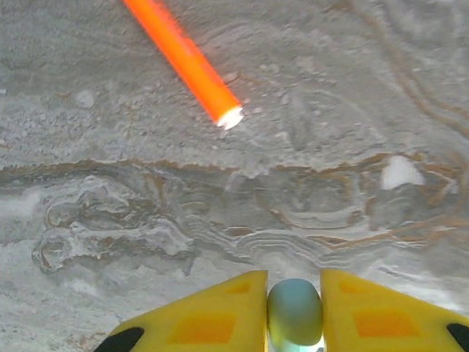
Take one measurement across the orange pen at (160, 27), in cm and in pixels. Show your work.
True size: about 1.5 cm
Edges: (149, 36), (173, 18)
Size in pixels = sqrt((173 - 149)^2 + (36 - 18)^2) = 30 px
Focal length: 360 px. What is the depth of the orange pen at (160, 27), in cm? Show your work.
Depth = focal length * true size / size in pixels = 360 * 1.5 / 30 = 18.0 cm
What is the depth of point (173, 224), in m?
0.21
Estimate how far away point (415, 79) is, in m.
0.18
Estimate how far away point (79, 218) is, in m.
0.21
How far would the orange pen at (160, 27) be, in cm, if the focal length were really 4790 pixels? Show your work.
Depth = focal length * true size / size in pixels = 4790 * 1.5 / 30 = 239.5 cm
